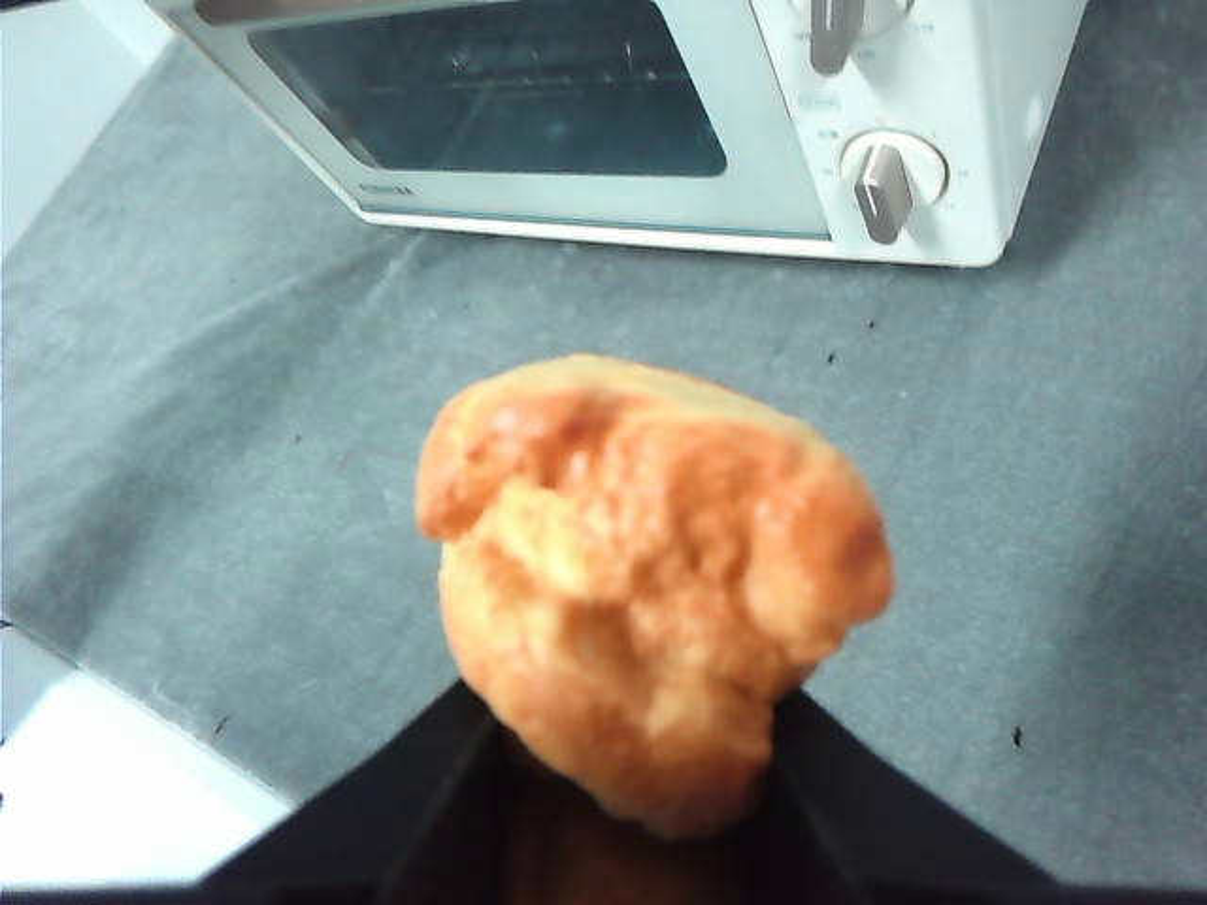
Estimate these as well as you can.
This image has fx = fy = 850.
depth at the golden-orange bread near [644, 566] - 8.0cm
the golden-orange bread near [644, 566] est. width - 4.6cm
